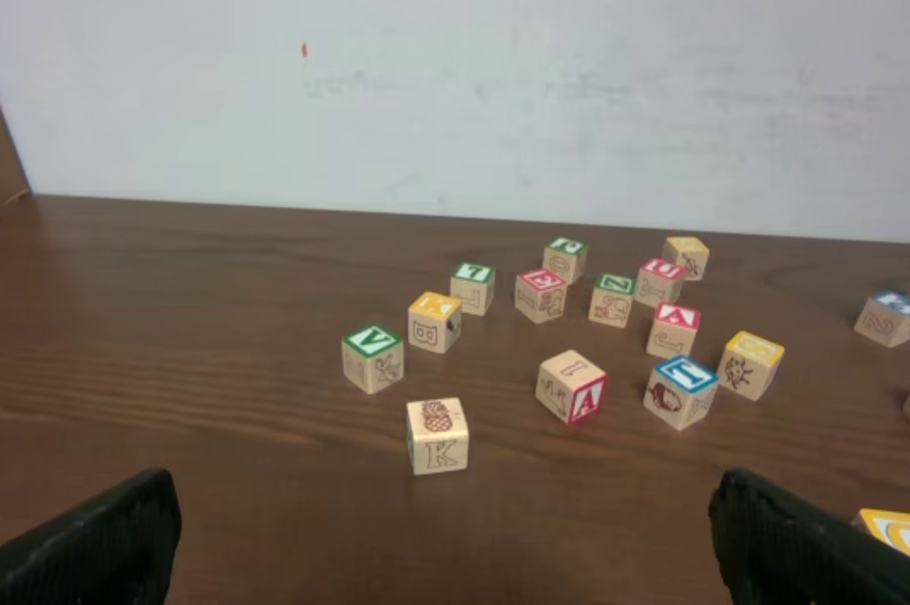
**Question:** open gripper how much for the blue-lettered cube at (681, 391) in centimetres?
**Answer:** 4.0 cm

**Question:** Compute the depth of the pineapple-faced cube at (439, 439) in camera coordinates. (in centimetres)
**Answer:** 29.4 cm

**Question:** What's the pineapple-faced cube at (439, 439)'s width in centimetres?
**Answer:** 3.3 cm

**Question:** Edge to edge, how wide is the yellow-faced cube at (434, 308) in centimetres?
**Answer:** 3.7 cm

